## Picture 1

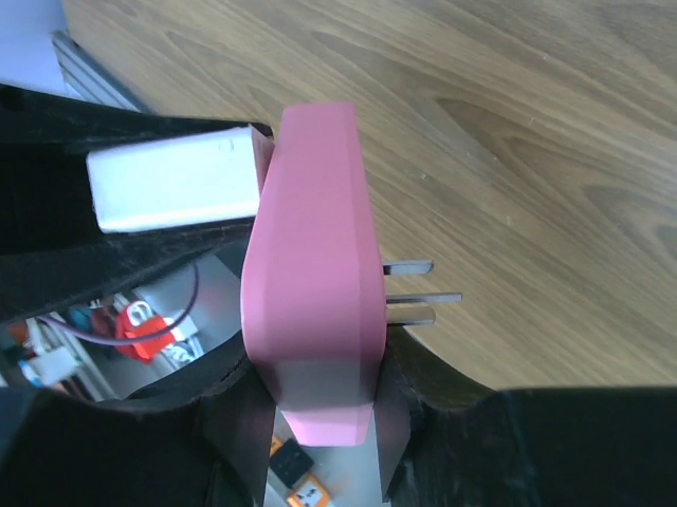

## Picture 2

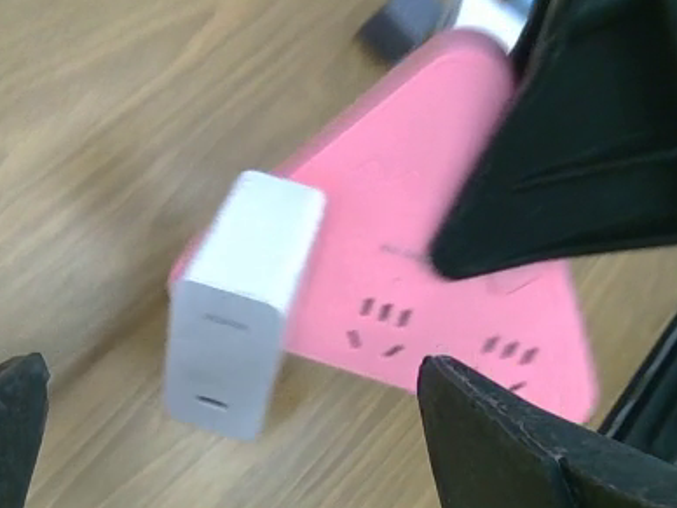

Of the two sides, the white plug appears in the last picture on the left.
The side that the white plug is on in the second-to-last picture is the left.
